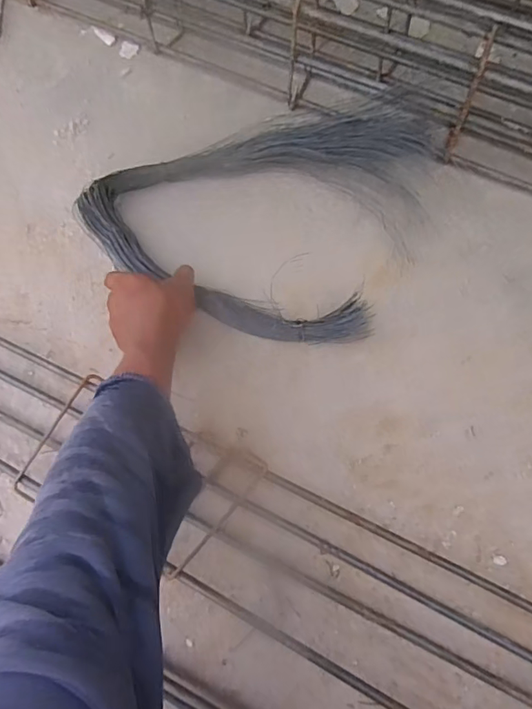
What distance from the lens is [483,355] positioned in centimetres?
60.0

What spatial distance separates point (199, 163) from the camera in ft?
2.203

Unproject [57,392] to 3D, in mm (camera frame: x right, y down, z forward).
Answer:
(-248, 46, 601)

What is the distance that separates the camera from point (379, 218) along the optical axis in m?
0.664

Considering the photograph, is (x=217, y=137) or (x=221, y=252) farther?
(x=217, y=137)

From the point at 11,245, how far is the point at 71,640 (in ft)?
1.951

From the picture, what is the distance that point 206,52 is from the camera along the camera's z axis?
0.791m

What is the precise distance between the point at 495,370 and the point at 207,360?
1.114ft

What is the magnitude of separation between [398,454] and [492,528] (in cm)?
11.8

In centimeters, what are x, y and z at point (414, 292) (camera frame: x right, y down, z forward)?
(18.4, -7.7, 62.9)

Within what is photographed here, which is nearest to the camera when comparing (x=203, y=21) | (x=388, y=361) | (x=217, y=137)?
(x=388, y=361)

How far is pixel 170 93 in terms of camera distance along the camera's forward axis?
0.773m

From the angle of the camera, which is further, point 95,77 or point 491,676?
point 95,77

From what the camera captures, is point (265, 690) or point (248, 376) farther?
point (248, 376)

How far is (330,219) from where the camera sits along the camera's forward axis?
674 mm

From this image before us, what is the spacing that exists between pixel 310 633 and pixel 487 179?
0.601m

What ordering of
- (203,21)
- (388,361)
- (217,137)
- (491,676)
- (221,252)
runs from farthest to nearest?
(203,21), (217,137), (221,252), (388,361), (491,676)

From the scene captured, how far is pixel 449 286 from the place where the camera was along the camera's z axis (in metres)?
0.631

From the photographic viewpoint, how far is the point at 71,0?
856 mm

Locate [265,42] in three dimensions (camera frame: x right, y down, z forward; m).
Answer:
(-0.002, -0.486, 0.790)

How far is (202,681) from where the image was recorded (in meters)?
0.482

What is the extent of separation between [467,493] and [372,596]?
0.147 metres

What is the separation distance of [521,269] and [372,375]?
9.45 inches
